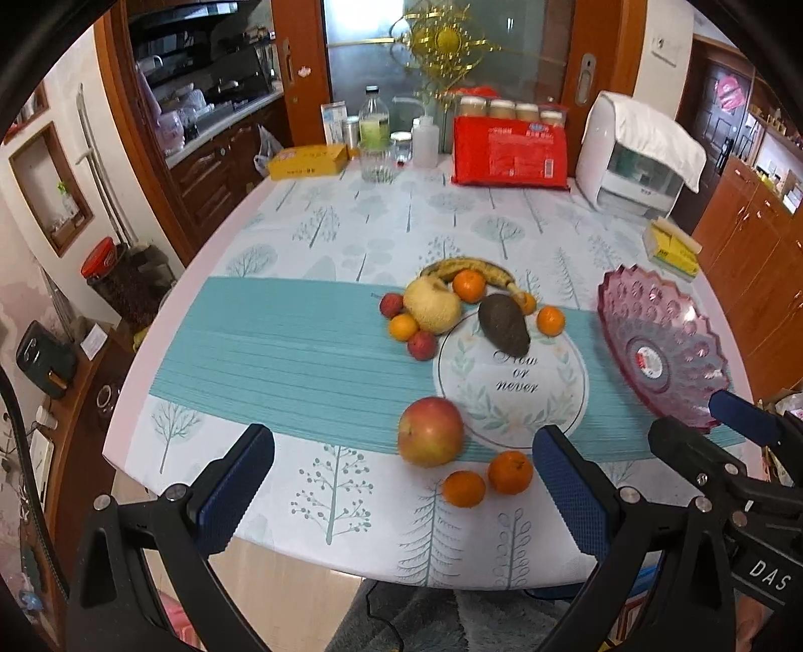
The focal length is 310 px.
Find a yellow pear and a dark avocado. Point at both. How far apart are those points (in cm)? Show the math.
Yellow pear: at (432, 305), depth ≈ 33.8 cm
Dark avocado: at (503, 324), depth ≈ 33.6 cm
Difference in the image plane ≈ 8.4 cm
Depth difference = 33.8 - 33.6 = 0.2 cm
Total distance = √(difference in the image plane² + depth difference²) = √(8.4² + 0.2²) = 8.4 cm
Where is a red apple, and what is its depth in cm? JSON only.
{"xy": [430, 432], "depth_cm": 25.6}
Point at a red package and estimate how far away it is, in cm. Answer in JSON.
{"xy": [510, 151], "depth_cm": 53.0}
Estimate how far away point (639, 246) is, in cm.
51.0
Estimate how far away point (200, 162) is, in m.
1.09
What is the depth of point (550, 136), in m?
0.51
